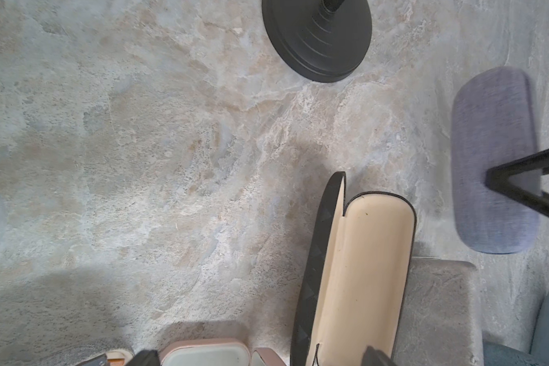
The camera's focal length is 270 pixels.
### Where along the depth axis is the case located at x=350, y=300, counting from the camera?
9.8 in

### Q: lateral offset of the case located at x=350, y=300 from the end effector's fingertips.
right 3.2 in

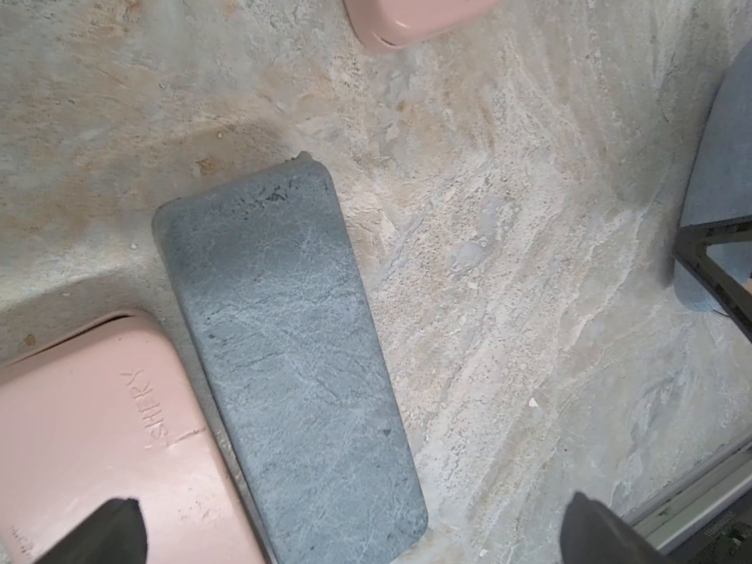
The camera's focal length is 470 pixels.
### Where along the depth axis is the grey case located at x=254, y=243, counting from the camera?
6.5 in

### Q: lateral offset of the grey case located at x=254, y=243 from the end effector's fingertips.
left 1.4 in

